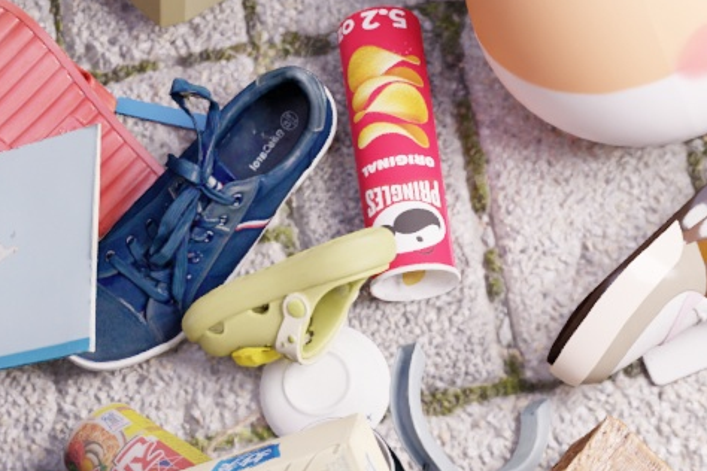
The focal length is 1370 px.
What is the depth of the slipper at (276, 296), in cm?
102.7
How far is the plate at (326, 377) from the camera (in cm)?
106.0
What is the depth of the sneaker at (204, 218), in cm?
103.6
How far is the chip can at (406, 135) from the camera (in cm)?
106.9
